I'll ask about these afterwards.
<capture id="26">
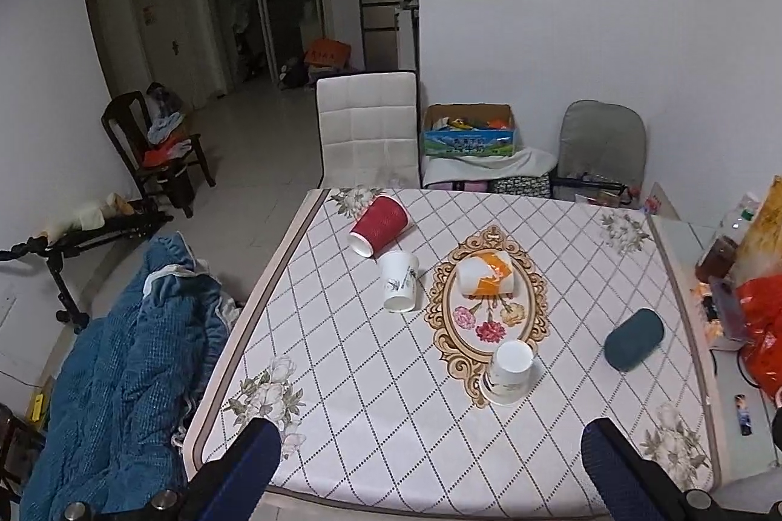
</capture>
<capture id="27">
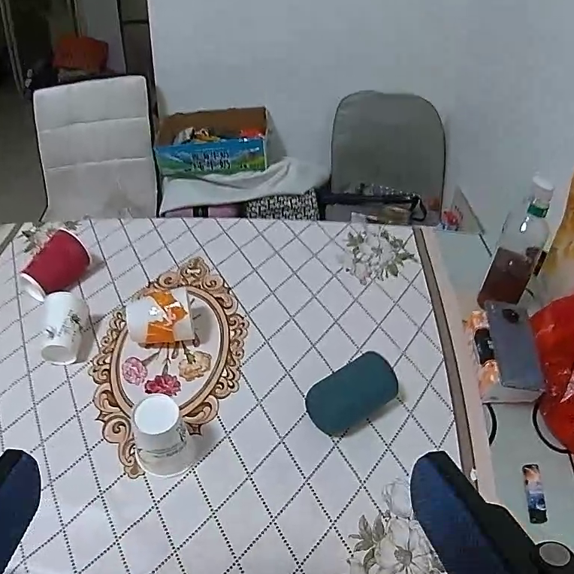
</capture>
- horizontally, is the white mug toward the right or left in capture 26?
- Right
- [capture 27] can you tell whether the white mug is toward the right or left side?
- Left
